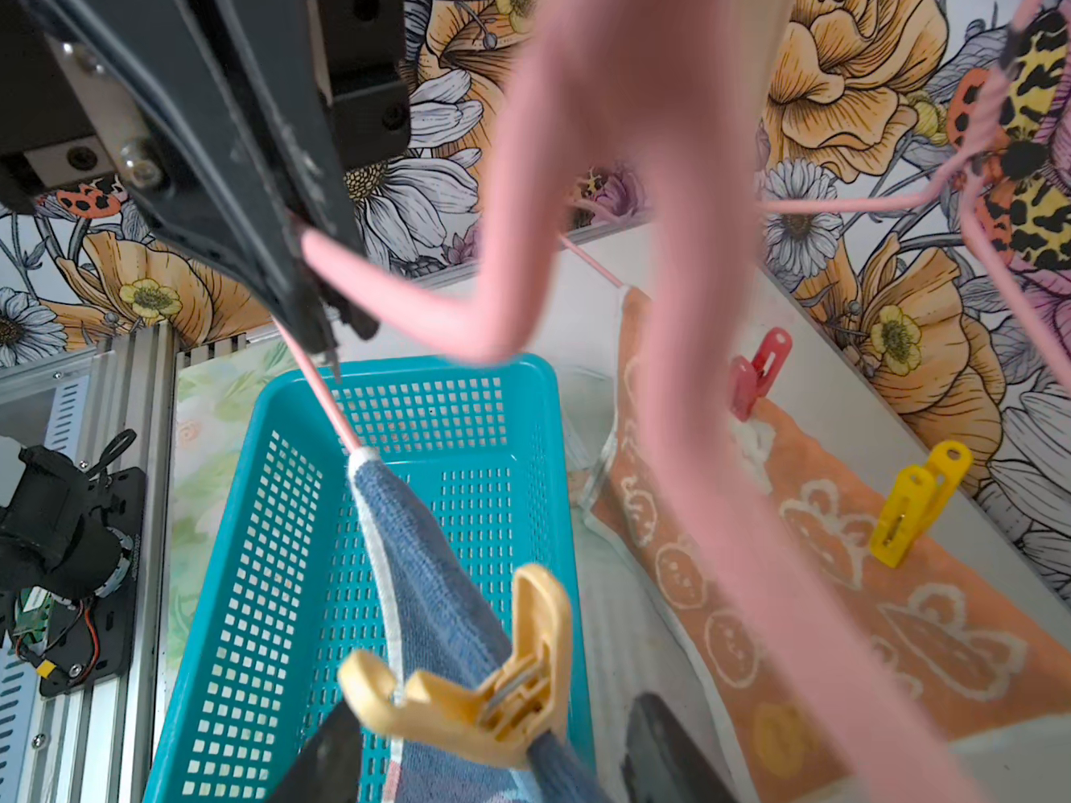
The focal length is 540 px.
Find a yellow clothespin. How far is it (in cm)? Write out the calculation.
Position in the image: (486, 725)
Edges: (386, 735), (572, 642)
Apparent span = √((572 - 386)² + (735 - 642)²) = 208 px
Actual span ≈ 3.5 cm
Depth = focal length · actual span / apparent span = 540 · 3.5 / 208 = 9.1 cm
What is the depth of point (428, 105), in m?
0.589
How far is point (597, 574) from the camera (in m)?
0.468
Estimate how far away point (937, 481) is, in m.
0.211
